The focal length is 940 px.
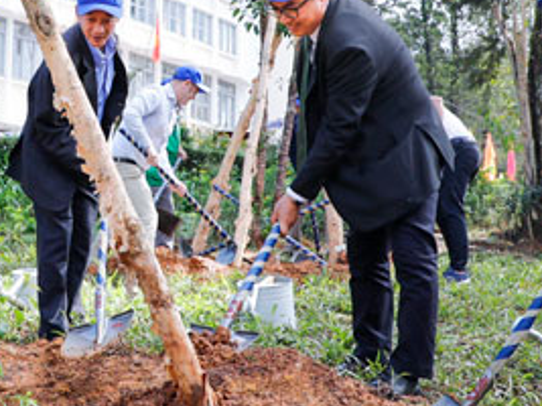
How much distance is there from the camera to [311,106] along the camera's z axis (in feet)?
13.8

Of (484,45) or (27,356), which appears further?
(484,45)

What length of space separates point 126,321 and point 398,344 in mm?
1269

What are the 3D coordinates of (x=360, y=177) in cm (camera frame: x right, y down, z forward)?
(36, -11, 413)

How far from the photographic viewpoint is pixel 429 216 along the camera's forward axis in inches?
167

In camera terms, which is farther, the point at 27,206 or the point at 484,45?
the point at 484,45

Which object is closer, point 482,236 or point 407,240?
point 407,240

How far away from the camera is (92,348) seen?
4.34 metres

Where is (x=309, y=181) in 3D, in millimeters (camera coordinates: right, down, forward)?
(151, -92, 4126)

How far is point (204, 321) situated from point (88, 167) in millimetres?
2423

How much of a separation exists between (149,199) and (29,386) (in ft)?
8.59

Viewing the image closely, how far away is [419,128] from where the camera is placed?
417 centimetres

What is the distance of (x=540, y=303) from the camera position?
12.3 feet

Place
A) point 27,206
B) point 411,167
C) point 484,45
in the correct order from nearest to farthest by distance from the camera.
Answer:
point 411,167
point 27,206
point 484,45

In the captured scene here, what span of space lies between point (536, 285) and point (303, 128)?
3.88m

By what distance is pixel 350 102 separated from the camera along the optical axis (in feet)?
13.1

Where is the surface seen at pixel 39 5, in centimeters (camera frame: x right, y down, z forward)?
(-74, -64, 293)

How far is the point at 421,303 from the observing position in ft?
13.7

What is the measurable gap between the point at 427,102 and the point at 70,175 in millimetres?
1667

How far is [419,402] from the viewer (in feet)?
13.3

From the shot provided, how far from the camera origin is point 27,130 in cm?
452

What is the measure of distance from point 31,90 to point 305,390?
1984 mm

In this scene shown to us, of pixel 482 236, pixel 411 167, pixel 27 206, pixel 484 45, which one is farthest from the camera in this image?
pixel 484 45
